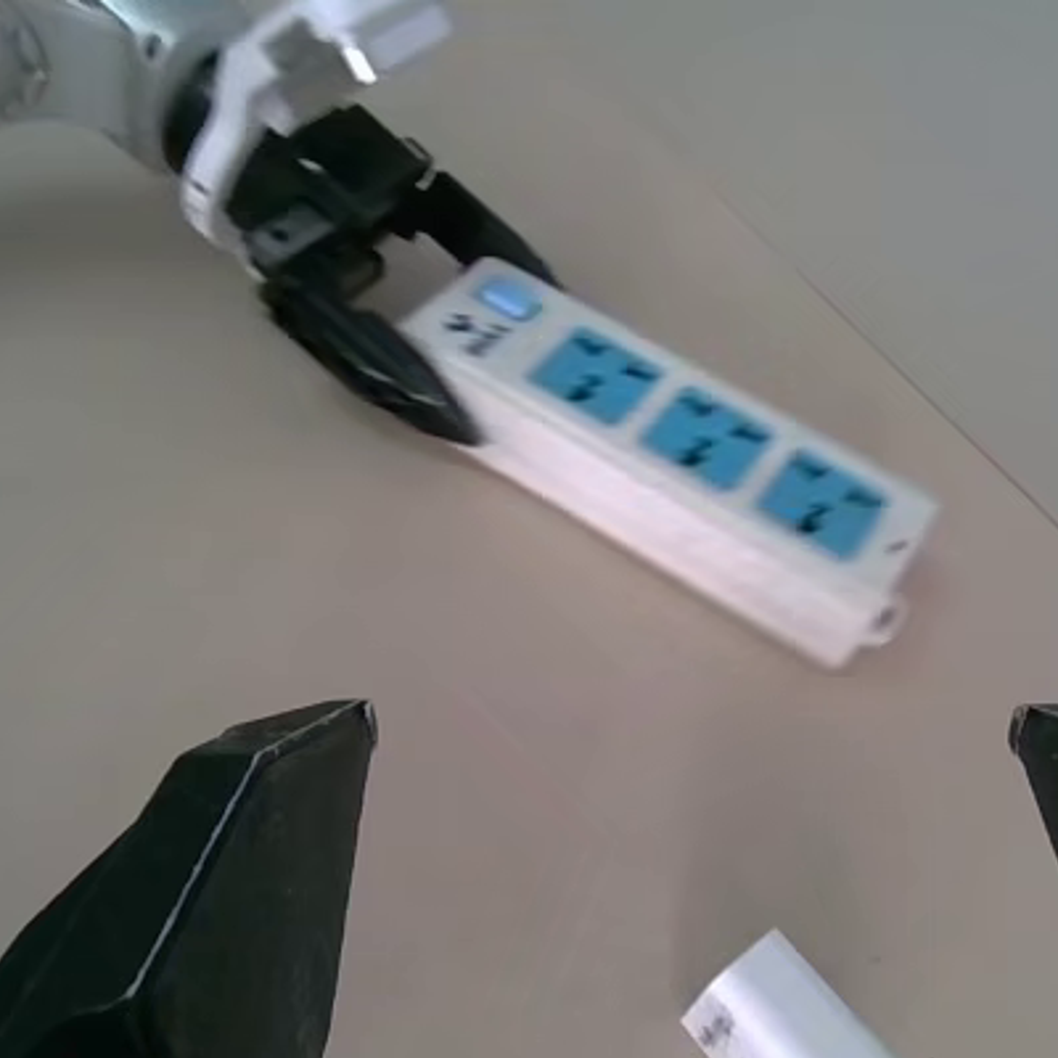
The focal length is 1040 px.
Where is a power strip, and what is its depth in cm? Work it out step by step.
Position in the image: (747, 503)
Edge pixels: (415, 313), (898, 593)
Span in the image = √((898 - 415)² + (593 - 313)²) = 558 px
True span ≈ 17.8 cm
Distance = focal length × true span / span in the image = 1040 × 17.8 / 558 = 33.2 cm
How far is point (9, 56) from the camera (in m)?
0.30
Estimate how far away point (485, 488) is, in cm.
35.1
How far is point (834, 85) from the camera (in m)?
0.56
